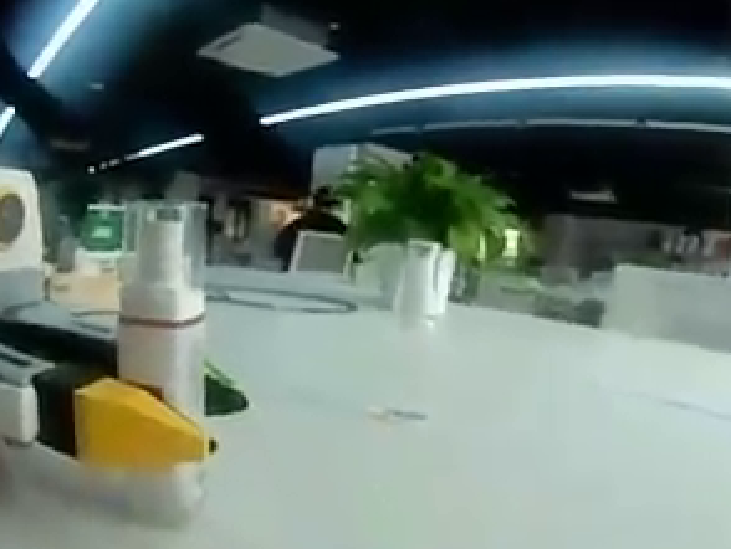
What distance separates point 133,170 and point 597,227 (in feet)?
15.842

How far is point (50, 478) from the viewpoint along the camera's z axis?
197 millimetres

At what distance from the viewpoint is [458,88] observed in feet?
13.632

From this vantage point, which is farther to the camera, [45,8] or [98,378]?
[45,8]

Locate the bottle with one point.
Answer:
(162, 368)

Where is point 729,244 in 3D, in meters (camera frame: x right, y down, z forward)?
(3.515, -0.380, 4.270)

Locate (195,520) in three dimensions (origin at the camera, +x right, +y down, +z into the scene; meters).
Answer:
(-0.071, 0.095, 0.187)

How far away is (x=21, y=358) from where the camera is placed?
166mm

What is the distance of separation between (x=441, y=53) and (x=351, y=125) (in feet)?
5.428

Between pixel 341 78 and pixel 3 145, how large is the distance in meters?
3.762

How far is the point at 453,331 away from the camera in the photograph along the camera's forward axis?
2.753 ft

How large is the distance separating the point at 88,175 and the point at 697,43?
5707mm

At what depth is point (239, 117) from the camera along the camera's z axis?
5.262 m

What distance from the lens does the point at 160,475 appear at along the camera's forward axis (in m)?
0.178

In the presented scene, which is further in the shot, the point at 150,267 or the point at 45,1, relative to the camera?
the point at 45,1

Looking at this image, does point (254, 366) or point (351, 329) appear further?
point (351, 329)

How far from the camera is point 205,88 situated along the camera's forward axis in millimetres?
4713

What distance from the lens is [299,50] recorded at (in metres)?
3.900
